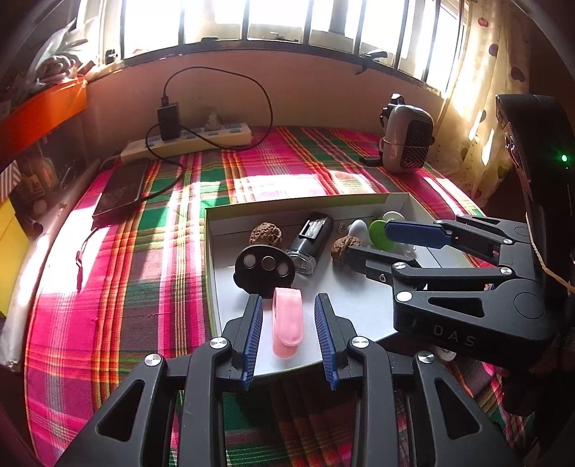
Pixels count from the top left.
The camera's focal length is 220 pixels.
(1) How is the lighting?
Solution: Bright daylight from the windows
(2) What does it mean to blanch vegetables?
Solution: Boil briefly, then chill in ice water
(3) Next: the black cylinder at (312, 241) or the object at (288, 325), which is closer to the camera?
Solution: the object at (288, 325)
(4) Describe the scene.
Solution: An open bin with a white interior sits on a colorful plaid cloth and holds several small objects, including a pink one and some brown, bumpy ones. A black robotic arm or gripper reaches in from the right, and two black gripper fingers show at the bottom. Behind the table are a cable, a small grey and black device, and bright windows.
